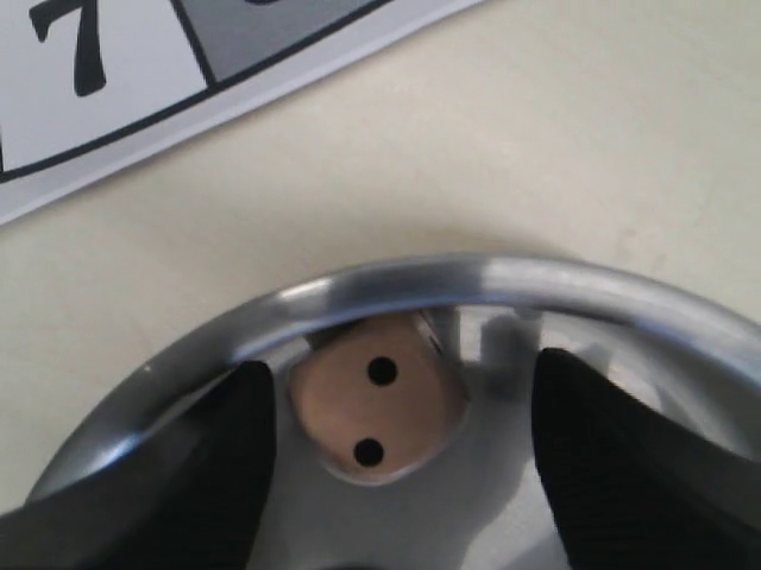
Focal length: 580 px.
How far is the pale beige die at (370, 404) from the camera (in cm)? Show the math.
Actual size ≈ 2.9 cm
Edges: (313, 439), (444, 361)
Apparent size = √((444 - 313)² + (439 - 361)²) = 152 px
Depth = focal length · actual size / apparent size = 580 · 2.9 / 152 = 11.1 cm
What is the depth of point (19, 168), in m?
0.137
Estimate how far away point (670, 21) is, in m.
0.127
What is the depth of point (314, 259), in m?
0.136
